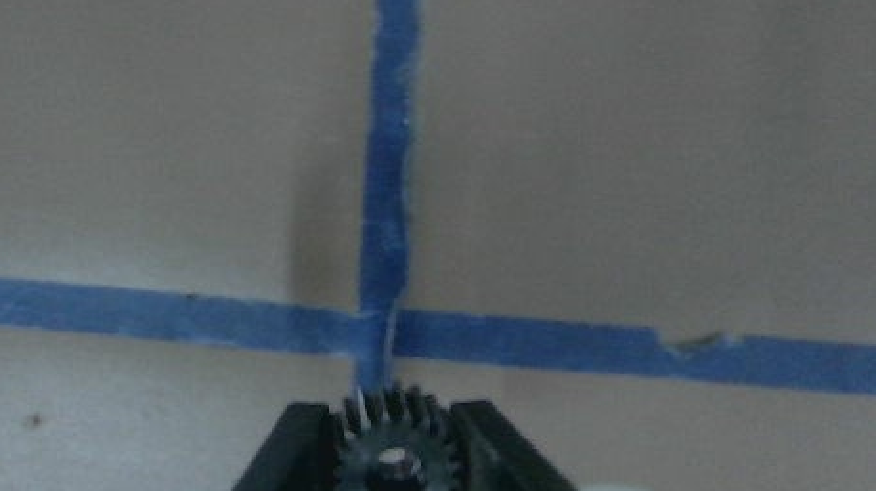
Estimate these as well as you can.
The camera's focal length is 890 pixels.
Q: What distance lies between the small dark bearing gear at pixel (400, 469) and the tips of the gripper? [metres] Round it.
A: That's about 0.02 metres.
